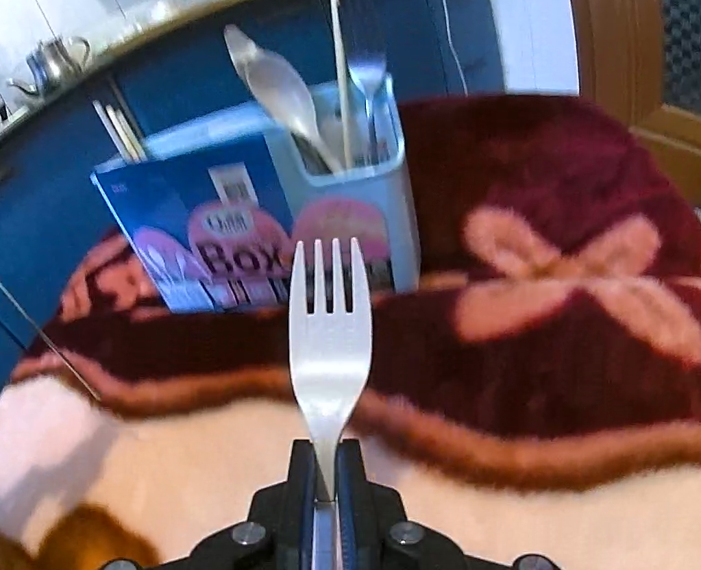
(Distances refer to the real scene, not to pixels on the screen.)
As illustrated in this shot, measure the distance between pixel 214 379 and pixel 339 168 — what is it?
0.470 feet

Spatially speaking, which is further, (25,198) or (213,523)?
(25,198)

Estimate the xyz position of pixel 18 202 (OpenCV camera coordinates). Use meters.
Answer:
(-0.501, -0.150, 0.490)

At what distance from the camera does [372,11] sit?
85.4 centimetres

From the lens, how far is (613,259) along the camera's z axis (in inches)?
9.23

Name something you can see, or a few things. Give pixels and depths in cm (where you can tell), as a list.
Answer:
- translucent spoon (280, 90): 22.8 cm
- white fork (329, 336): 12.7 cm
- plush blanket (561, 350): 18.1 cm
- pale chopstick (340, 76)
- pale blue utensil holder (355, 192): 20.8 cm
- printed blue box panel (198, 227): 22.4 cm

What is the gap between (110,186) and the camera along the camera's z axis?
0.718 ft

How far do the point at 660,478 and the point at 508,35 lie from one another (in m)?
1.529

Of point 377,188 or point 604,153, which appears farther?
point 604,153

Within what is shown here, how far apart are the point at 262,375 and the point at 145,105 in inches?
23.42

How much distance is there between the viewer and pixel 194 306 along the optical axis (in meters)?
0.283

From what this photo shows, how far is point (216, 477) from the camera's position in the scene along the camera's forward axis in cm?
17.7

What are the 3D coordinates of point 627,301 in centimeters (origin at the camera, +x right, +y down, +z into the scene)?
(14.8, 0.3, 18.9)

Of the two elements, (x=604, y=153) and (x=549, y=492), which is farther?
(x=604, y=153)

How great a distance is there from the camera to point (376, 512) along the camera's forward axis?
0.276 feet

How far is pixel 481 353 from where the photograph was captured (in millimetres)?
193

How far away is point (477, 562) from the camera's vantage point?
68mm

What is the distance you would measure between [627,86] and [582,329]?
1.321 metres
